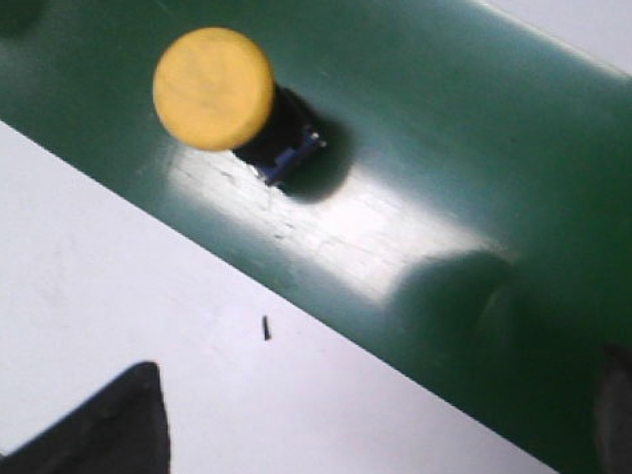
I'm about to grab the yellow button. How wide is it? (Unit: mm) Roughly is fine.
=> 34
